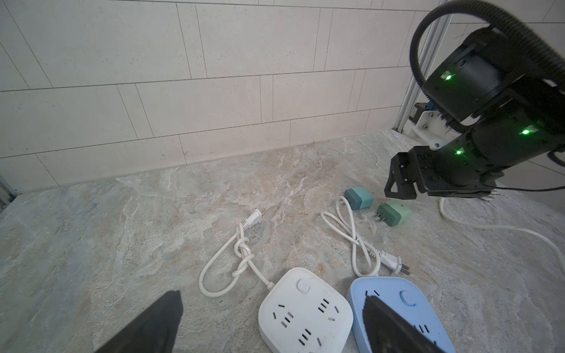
side-to-side offset of the white power strip at (305, 313) from fingertips
=> 1.6 inches to the right
Where does the white power strip at (305, 313) lie vertically with respect to the gripper's line of approach, according to the wrist camera?
=> 5.7 inches down
What's the distance to the white power strip at (305, 313) from the camera position?
=> 9.4 inches
